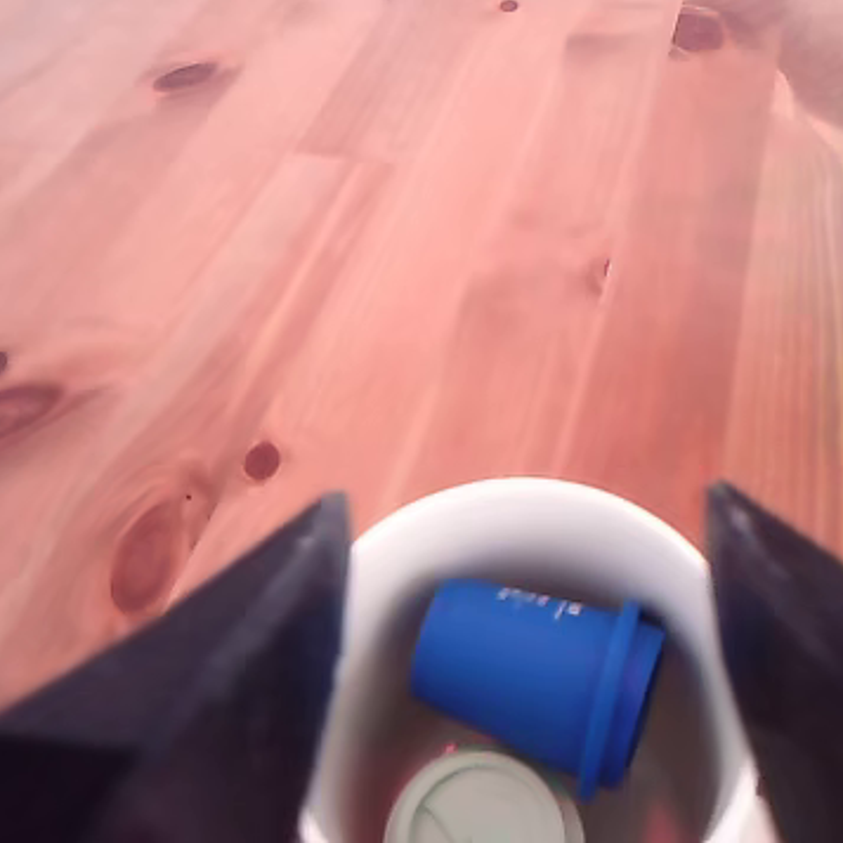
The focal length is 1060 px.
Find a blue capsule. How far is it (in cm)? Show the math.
Position in the image: (532, 667)
Opposite edges: (417, 643), (646, 710)
Apparent size = √((646 − 417)² + (710 − 643)²) = 239 px
Actual size ≈ 4.4 cm
Depth = focal length × actual size ÷ apparent size = 1060 × 4.4 ÷ 239 = 19.5 cm
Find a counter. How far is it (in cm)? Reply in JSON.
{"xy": [428, 183], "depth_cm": 41.2}
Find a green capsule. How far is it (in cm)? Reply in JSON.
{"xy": [473, 808], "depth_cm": 19.2}
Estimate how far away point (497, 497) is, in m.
0.209
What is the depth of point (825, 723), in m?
0.090
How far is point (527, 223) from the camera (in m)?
0.390
